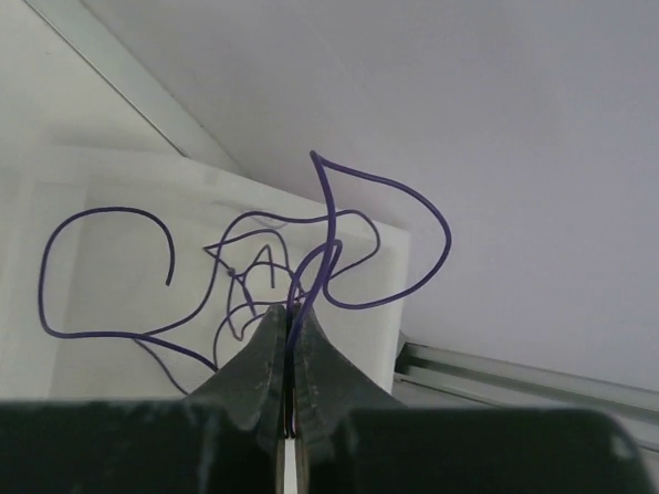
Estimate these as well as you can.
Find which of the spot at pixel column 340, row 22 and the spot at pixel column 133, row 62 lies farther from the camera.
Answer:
spot at pixel column 133, row 62
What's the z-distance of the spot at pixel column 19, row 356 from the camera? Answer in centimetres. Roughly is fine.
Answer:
18
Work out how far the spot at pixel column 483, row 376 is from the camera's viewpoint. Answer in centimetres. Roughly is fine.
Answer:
37
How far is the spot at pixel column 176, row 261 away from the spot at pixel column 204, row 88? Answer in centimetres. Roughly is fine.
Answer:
9
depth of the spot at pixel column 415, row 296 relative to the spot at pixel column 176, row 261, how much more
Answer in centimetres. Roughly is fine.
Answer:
9
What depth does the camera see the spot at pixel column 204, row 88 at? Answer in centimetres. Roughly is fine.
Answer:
25
